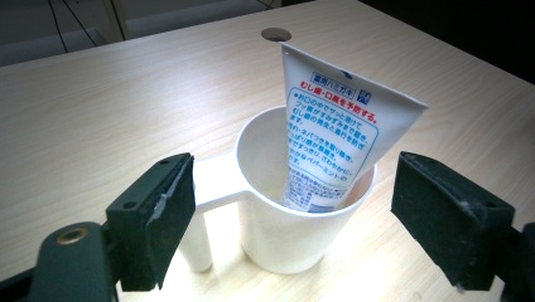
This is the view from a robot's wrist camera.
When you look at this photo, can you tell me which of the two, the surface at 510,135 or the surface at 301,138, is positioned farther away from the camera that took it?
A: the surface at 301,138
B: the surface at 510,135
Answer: B
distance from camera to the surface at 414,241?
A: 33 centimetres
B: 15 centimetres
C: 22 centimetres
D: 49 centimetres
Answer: C
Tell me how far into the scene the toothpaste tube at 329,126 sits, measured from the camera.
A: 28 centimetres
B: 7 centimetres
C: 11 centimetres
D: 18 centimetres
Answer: C
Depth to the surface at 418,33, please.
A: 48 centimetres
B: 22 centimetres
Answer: A
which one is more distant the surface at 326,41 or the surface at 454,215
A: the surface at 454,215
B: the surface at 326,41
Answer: B
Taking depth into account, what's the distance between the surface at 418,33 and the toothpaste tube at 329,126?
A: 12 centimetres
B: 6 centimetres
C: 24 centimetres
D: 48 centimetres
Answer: D
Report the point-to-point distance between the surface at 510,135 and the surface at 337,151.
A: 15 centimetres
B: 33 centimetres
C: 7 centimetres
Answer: B
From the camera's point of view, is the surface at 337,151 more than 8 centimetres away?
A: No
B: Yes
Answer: B
